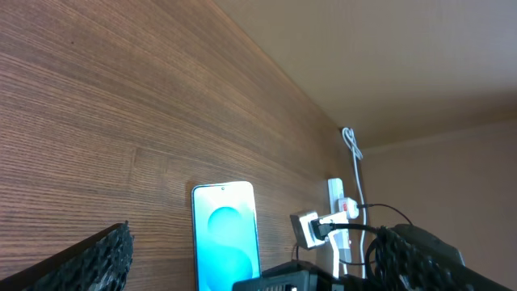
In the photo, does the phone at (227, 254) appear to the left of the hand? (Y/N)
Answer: Y
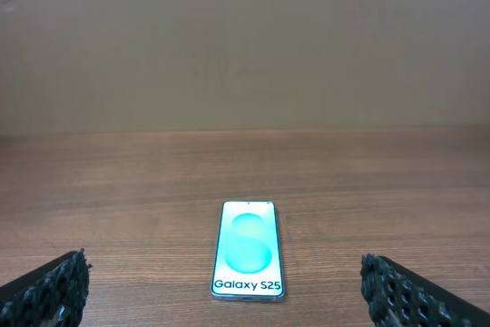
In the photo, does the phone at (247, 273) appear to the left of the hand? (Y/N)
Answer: N
